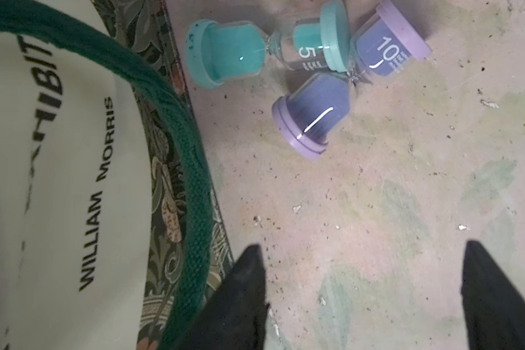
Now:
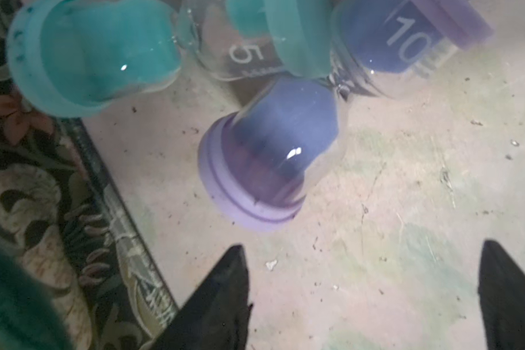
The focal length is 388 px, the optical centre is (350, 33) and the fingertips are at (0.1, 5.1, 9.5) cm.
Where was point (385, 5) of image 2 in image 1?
[381, 37]
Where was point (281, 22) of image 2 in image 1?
[328, 40]
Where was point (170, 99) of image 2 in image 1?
[249, 90]
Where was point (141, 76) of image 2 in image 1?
[246, 66]
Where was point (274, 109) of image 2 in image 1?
[316, 89]
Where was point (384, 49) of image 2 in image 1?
[378, 56]
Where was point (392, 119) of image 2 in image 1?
[380, 109]
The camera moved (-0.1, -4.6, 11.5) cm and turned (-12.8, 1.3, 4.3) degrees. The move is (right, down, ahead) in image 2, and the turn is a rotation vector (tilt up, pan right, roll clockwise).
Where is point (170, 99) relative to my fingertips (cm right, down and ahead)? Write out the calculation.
Same point in image 1: (249, 90)
Lens distortion: small
Without the rotation = (249, 90) rotated by (12.8, -1.3, -4.3) degrees = (242, 11)
Parallax in y = 11 - 99 = -88 px
Pixels from centre = 11 - 33 = -22 px
Depth = (focal length × move down - pixels from centre × move ahead) / parallax = (388 × (-4.6) - (-22) × 11.5) / (-88) = (-1784.8 - (-253)) / (-88) = -1531.8 / (-88) = 17.4 cm
Right of the camera ≈ -8.1 cm
Down from the camera ≈ 2.8 cm
Offset = (right, down, depth) - fingertips = (-8.1, 2.8, 17.4) - (0.1, 5.1, 9.5) = (-8.2, -2.3, 7.9) cm
Is that point where the fingertips would close? no
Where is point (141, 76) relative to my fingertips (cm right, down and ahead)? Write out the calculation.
Same point in image 1: (246, 66)
Lens distortion: small
Without the rotation = (246, 66) rotated by (12.8, -1.3, -4.3) degrees = (236, -13)
Parallax in x = 236 - 141 = 95 px
Pixels from centre = 236 - 350 = -114 px
Depth = (focal length × move right - pixels from centre × move ahead) / parallax = (388 × (-0.1) - (-114) × 11.5) / 95 = (-38.8 - (-1311)) / 95 = 1272.2 / 95 = 13.4 cm
Right of the camera = (x - centre x) × depth / focal length = (141 - 350) × 13.4 / 388 = -7.2 cm
Down from the camera = (y - centre y) × depth / focal length = (76 - 33) × 13.4 / 388 = 1.5 cm
Offset = (right, down, depth) - fingertips = (-7.2, 1.5, 13.4) - (0.1, 5.1, 9.5) = (-7.3, -3.6, 3.9) cm
Is that point where the fingertips would close? no
